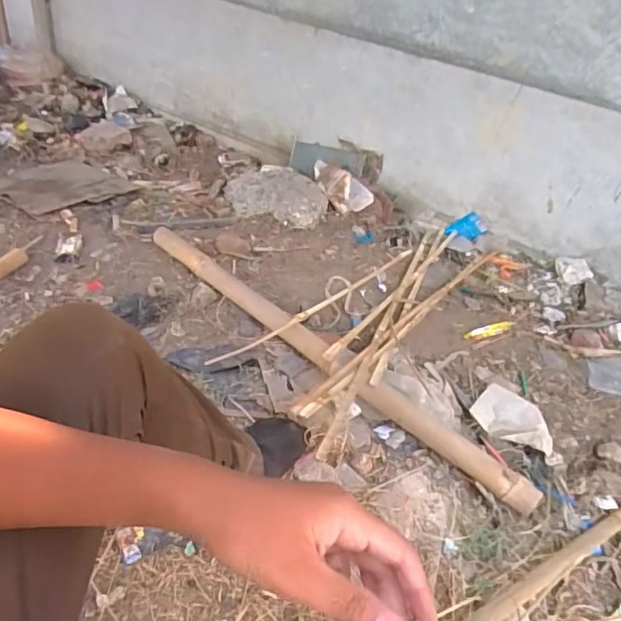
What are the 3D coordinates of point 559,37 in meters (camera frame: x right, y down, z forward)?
(0.530, -0.586, 1.158)

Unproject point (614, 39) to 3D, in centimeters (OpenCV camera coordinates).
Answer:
(61.8, -55.5, 111.1)

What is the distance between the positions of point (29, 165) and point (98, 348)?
128.8cm

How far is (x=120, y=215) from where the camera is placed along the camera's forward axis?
1.349m

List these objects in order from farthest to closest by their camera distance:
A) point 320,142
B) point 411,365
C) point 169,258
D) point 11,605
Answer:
point 320,142 > point 169,258 > point 411,365 > point 11,605

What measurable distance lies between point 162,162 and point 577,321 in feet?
4.153

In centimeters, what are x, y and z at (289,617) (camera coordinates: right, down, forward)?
(-3.2, 41.6, 70.7)

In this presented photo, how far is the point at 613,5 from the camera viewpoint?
1075 mm

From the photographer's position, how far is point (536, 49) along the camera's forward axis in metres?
1.203

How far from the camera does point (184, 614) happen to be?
0.682m

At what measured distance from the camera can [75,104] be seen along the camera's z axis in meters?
1.798

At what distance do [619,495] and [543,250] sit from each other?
0.706m

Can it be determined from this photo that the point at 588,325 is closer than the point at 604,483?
No

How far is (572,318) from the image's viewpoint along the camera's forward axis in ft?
4.151

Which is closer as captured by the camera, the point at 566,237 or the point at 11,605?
the point at 11,605

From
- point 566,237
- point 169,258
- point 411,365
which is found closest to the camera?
point 411,365

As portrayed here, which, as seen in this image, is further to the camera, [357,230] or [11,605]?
[357,230]

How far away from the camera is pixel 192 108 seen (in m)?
1.783

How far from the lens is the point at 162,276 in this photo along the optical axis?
1.190 meters

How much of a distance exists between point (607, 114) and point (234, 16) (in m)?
1.032

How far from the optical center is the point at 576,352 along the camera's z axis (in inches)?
46.68

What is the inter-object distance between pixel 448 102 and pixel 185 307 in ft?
2.769

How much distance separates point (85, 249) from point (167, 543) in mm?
732
